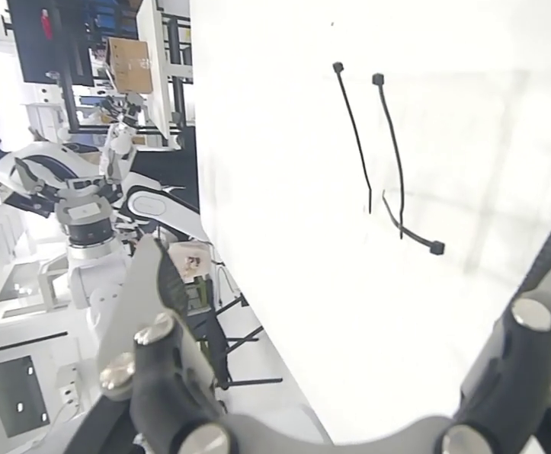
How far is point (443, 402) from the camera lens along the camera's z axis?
174 millimetres

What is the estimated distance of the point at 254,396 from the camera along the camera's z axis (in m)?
3.482

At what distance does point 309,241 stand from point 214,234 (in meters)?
0.433

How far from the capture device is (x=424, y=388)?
0.188 meters

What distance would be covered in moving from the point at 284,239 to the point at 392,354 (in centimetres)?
19.0

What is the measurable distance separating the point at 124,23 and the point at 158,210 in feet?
11.740

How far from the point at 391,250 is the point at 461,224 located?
0.058 m

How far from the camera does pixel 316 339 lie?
32.5cm

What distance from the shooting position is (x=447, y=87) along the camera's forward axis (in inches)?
6.11

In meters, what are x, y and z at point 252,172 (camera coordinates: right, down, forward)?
(-0.021, -0.071, 0.456)

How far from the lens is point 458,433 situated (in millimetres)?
56

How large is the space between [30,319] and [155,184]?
491.0 centimetres

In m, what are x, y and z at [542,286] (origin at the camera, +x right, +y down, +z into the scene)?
(0.059, 0.013, 0.065)

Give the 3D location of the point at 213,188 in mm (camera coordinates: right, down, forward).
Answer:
(-105, -74, 687)

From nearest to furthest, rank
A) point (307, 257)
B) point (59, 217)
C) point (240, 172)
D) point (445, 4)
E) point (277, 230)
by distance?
point (445, 4) < point (307, 257) < point (277, 230) < point (240, 172) < point (59, 217)

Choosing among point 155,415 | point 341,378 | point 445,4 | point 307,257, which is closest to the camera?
point 155,415

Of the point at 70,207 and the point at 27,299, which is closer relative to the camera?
the point at 70,207

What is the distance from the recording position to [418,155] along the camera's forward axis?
17.9 centimetres

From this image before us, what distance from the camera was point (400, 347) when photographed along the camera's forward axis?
0.207 meters

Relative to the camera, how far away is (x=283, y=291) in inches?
15.72

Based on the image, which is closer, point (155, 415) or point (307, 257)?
point (155, 415)

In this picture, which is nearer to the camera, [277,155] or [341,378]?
[341,378]

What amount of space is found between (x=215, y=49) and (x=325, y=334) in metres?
0.462
